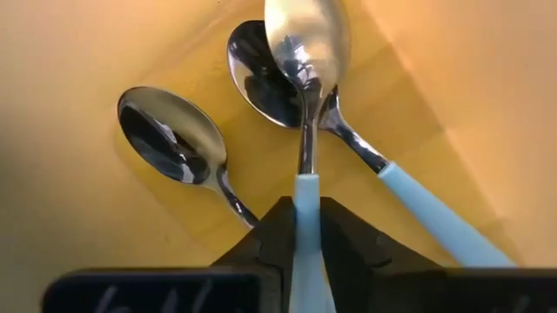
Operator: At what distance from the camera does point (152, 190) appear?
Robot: I'd say 116 mm.
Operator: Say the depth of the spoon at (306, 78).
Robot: Roughly 91 mm from the viewpoint.
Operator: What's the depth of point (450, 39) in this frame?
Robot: Estimated at 98 mm.
